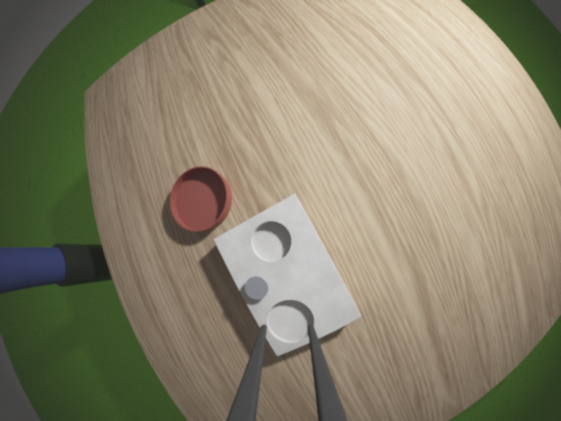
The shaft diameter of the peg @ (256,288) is 3 centimetres.
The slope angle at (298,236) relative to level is 0°.
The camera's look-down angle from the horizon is 80°.
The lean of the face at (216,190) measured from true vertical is 90°.
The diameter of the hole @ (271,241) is 5 centimetres.
